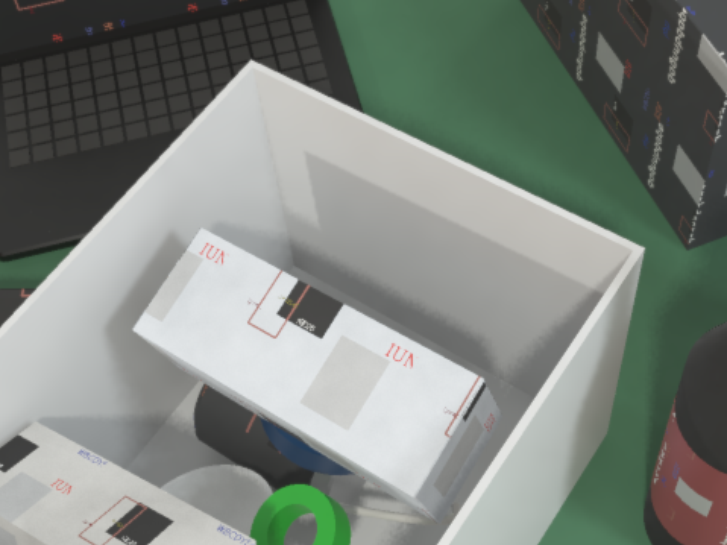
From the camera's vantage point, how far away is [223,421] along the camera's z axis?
0.790 metres

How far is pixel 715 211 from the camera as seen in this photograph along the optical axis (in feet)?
2.890

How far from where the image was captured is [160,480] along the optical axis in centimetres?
84.0

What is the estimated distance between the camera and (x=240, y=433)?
0.786 meters

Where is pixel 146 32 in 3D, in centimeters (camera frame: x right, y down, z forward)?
(-18.5, -20.4, 105.5)

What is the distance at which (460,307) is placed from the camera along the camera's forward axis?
818 mm

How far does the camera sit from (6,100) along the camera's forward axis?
102.2 centimetres

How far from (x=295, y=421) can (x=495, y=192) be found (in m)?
0.166

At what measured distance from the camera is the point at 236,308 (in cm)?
69.9

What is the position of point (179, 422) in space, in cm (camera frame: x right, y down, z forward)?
(-12.6, 10.3, 86.2)

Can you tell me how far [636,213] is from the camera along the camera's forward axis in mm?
934

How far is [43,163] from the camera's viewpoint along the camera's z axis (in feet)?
3.231

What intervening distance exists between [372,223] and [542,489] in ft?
0.655

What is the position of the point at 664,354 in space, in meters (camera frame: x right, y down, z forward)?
(0.207, 0.056, 0.868)
